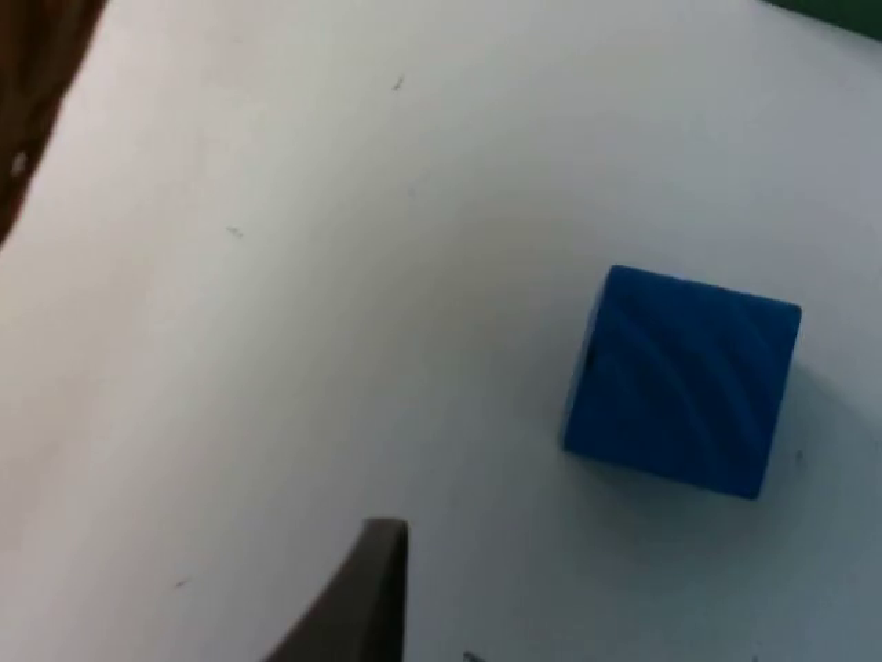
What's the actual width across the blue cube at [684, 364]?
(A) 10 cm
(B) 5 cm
(B)

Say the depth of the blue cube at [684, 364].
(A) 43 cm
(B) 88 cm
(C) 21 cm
(C)

